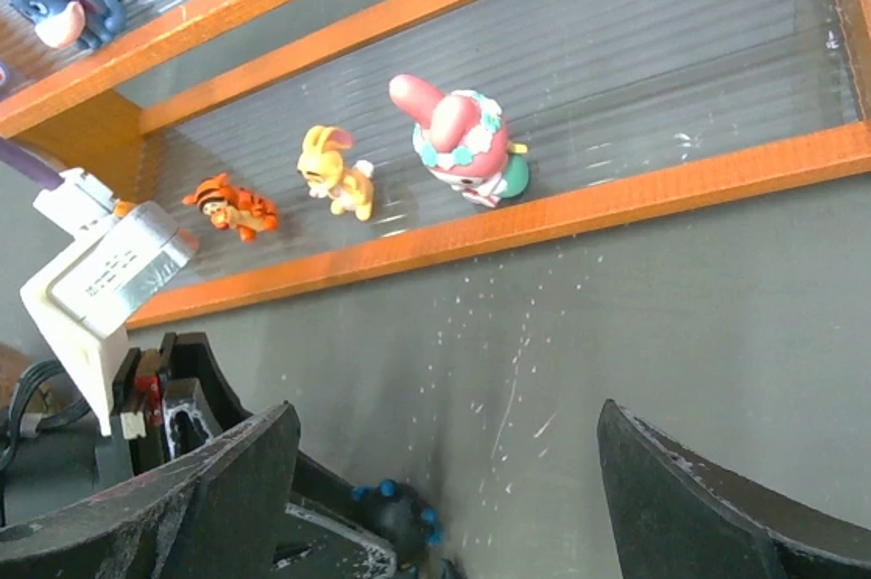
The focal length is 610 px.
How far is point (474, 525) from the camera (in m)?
0.287
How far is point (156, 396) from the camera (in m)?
0.216
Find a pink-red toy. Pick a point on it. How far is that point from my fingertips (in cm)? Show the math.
Where the fingertips would meet: at (447, 416), depth ≈ 14.9 cm
Pink-red toy: at (465, 145), depth ≈ 26.4 cm
Forward = object depth − fingertip depth = 26.4 − 14.9 = 11.5 cm
Right of the fingertips ≈ 0.5 cm
Down from the fingertips ≈ -10.2 cm
Straight-line distance = √(forward² + right² + down²) = √(11.5² + 0.5² + (-10.2)²) = 15.4 cm
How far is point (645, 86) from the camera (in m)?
0.306
